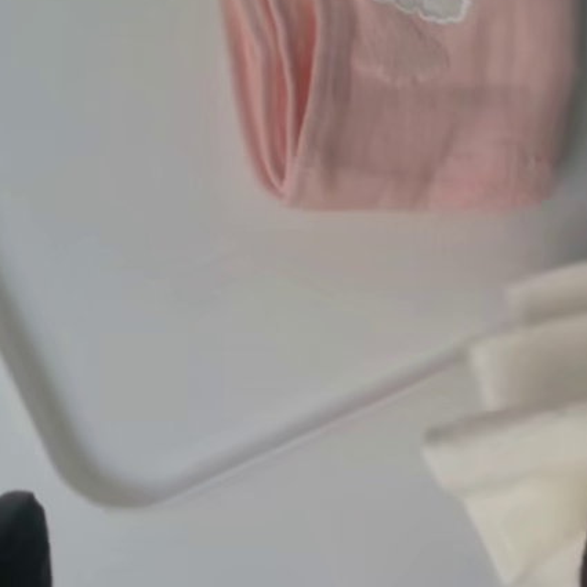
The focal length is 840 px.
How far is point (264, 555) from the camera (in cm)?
34.7
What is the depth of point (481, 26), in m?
0.291
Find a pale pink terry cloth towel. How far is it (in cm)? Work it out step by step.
Location: (376, 107)
Endpoints: (236, 94), (568, 94)
Size in the image = 568 - 236 = 332 px
Real size: about 11.8 cm
Distance from the camera = focal length * real size / size in the image = 840 * 11.8 / 332 = 29.9 cm
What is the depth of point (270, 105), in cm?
29.2
